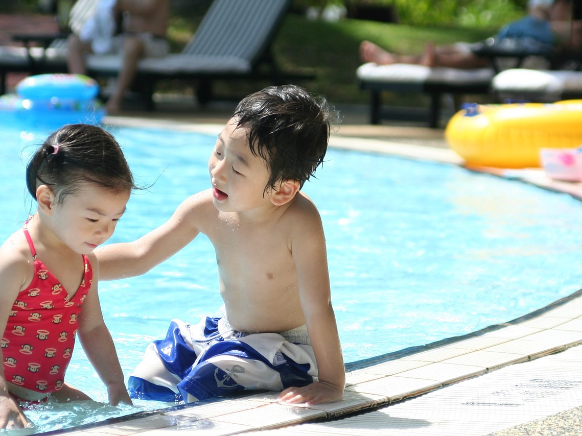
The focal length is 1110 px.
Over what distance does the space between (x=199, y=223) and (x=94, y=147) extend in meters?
0.50

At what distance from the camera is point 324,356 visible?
309cm

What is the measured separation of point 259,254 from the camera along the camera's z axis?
322 centimetres

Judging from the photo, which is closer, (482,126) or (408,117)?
(482,126)

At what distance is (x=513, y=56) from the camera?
37.7ft

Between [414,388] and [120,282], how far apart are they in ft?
9.61

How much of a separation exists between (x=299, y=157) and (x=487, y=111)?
6.35 metres

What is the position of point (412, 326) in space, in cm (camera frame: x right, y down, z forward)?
(55, 49, 504)

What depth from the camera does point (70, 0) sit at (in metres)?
15.1

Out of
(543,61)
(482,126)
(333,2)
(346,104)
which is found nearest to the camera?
(482,126)

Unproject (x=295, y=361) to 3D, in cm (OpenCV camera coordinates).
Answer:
(1, 42, 327)

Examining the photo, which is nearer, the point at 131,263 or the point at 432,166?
the point at 131,263

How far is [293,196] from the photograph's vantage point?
3113mm

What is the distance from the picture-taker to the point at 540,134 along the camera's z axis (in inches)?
346

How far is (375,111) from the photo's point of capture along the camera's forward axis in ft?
41.1

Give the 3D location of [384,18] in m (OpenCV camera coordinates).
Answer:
(1.64, -3.50, 19.43)

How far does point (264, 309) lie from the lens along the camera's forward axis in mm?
3315

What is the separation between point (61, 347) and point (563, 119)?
618cm

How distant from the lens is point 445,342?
12.5ft

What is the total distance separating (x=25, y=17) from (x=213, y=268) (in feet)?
42.6

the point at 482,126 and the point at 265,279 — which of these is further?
the point at 482,126

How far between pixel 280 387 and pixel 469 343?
2.77 ft

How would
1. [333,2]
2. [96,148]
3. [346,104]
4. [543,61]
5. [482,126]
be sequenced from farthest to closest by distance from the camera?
[333,2], [346,104], [543,61], [482,126], [96,148]
